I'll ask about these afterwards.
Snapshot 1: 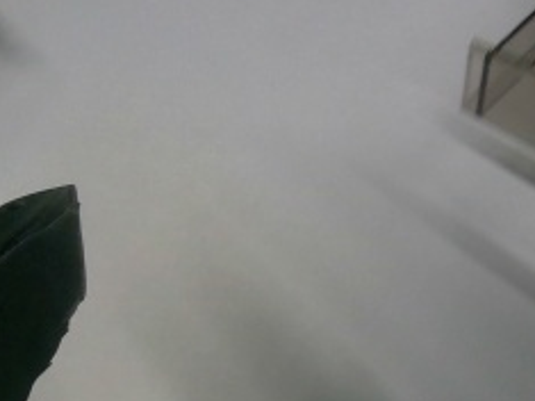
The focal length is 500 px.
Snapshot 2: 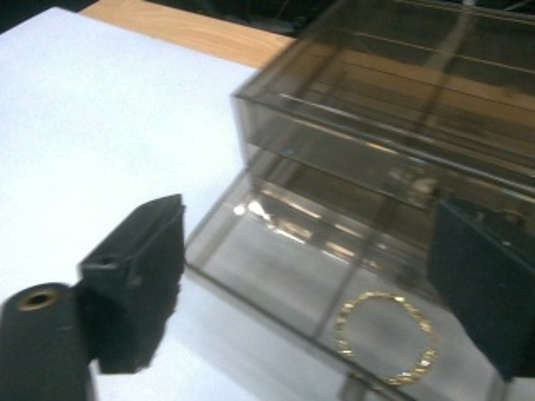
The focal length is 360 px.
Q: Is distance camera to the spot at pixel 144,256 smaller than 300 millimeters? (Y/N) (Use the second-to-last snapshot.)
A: Y
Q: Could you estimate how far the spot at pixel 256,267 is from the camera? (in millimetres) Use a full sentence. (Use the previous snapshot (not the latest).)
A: Seen from the camera, the spot at pixel 256,267 lies at a depth of 185 millimeters.
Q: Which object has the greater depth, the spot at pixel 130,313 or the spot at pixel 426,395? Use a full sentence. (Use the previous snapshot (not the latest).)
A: Between the spot at pixel 130,313 and the spot at pixel 426,395, the one lying at greater depth is the spot at pixel 130,313.
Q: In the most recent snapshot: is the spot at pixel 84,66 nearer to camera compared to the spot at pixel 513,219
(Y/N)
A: N
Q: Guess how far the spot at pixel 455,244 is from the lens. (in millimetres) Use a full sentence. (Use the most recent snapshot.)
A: Seen from the camera, the spot at pixel 455,244 lies at a depth of 85 millimeters.
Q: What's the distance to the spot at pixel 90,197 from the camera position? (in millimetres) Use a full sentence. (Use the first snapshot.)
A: The distance between the camera and the spot at pixel 90,197 comes out to 219 millimeters.
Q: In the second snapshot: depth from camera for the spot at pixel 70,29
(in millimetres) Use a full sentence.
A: Measured from the camera, the spot at pixel 70,29 is 469 millimeters away.
